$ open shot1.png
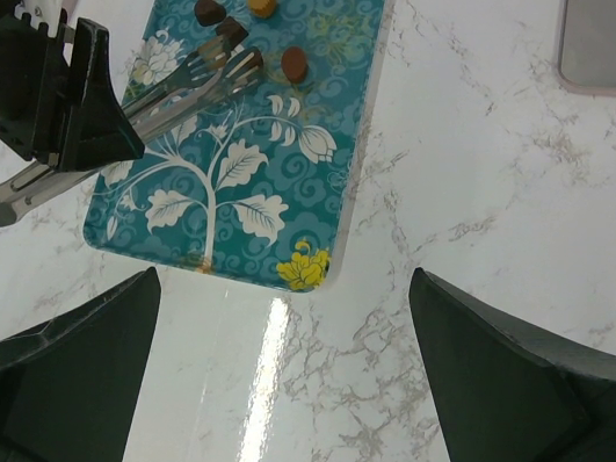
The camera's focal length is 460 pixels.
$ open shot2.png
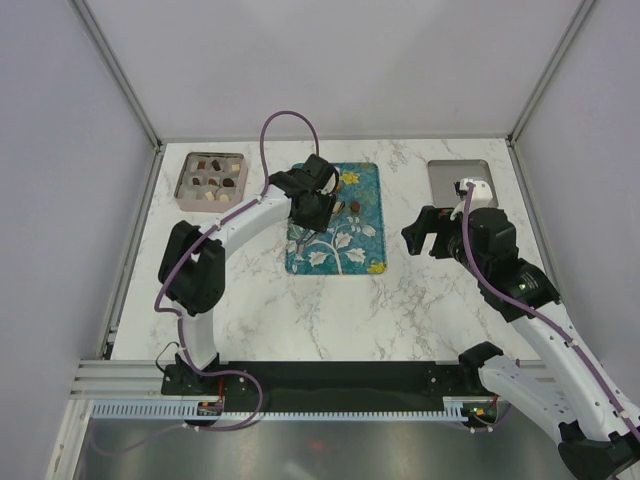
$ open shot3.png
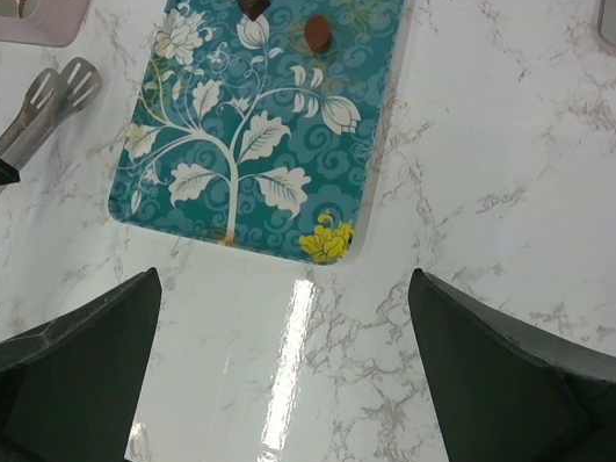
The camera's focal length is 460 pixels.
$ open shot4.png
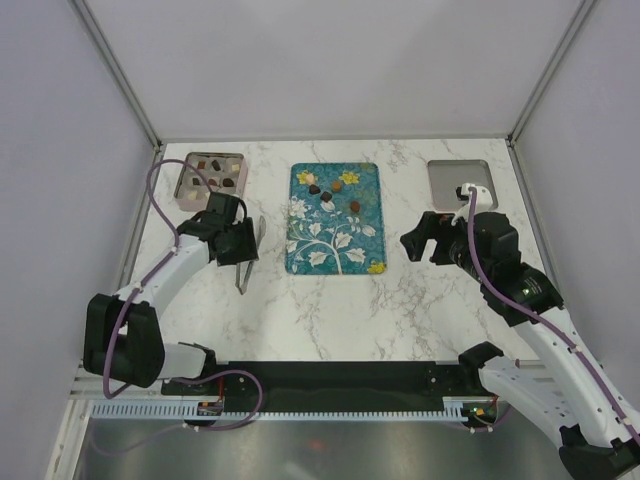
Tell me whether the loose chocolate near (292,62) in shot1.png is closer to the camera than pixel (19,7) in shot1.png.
no

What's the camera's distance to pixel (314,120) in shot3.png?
The depth of pixel (314,120) in shot3.png is 42.1 cm.

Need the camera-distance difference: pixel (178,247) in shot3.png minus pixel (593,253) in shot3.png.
Seen from the camera, pixel (178,247) in shot3.png lies further off than pixel (593,253) in shot3.png by about 11.2 cm.

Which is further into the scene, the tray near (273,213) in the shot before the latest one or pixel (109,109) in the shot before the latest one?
Of the tray near (273,213) in the shot before the latest one and pixel (109,109) in the shot before the latest one, the more remote from the camera is pixel (109,109) in the shot before the latest one.

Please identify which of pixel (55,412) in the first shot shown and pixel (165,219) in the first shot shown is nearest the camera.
In the comparison between pixel (55,412) in the first shot shown and pixel (165,219) in the first shot shown, the closer to the camera is pixel (55,412) in the first shot shown.

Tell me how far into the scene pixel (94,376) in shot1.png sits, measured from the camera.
From where the picture was taken, pixel (94,376) in shot1.png is about 10.0 cm away.

